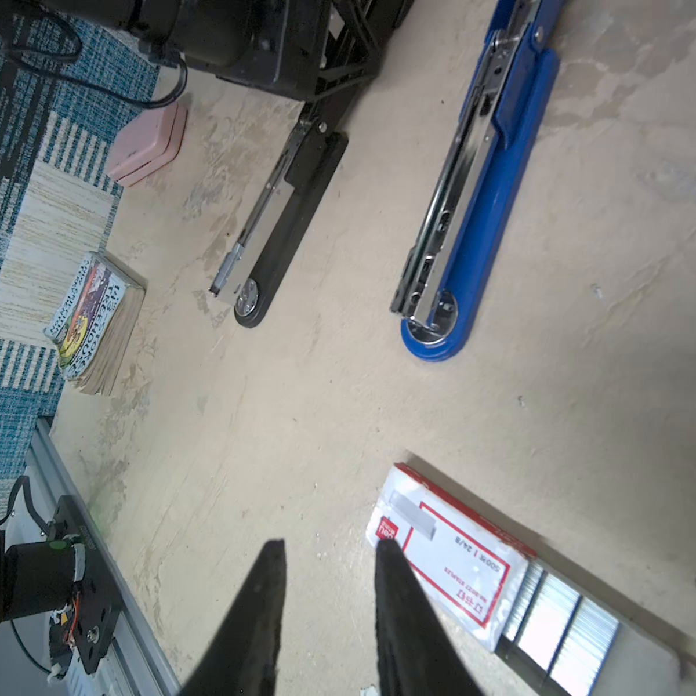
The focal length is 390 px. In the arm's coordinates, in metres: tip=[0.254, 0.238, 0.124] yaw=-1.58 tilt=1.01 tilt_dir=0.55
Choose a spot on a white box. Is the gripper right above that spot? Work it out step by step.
White box: at (470, 561)
Going straight down, the gripper lands at: (477, 532)
Gap right in the image ≈ -0.005 m
Gap up in the image ≈ -0.011 m
Image right, in the arm's axes = (cos(yaw), sin(yaw)) = (cos(-1.58), sin(-1.58)) = (-0.009, -1.000)
Image up, in the arm's axes = (-sin(yaw), cos(yaw)) = (1.000, -0.009)
Move = gap right · image right + gap up · image up = -0.005 · (-0.009, -1.000) + (-0.011) · (1.000, -0.009) = (-0.011, 0.005) m
New position = tip + move = (0.254, 0.238) + (-0.011, 0.005) = (0.243, 0.243) m
Distance to move = √((-0.011)² + 0.005²) = 0.012 m
Lined up (within 0.02 m)? 0.012 < 0.02, so yes
